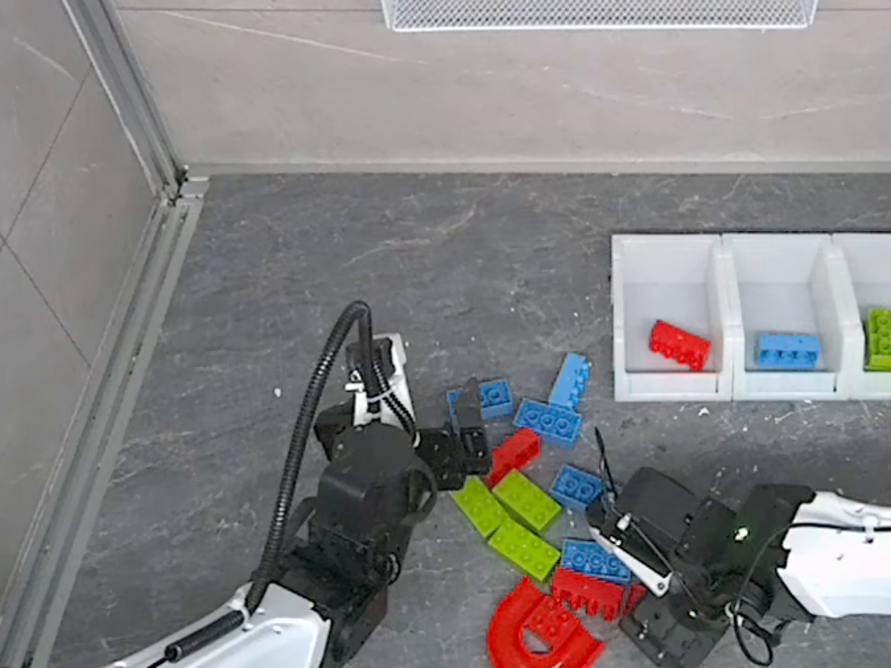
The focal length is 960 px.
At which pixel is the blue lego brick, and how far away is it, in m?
(774, 349), 1.036 m
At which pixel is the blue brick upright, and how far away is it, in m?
(572, 384), 0.999 m
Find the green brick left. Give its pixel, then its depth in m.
(474, 499), 0.936 m
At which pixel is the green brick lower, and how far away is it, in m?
(537, 557), 0.894 m
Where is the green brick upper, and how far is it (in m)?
(527, 502), 0.929 m
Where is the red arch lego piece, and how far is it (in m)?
(572, 651), 0.846 m
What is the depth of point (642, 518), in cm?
68.1
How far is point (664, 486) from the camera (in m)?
0.693
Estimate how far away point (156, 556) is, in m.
0.912
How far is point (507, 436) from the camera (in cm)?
97.6
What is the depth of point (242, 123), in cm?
122.1
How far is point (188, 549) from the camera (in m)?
0.917
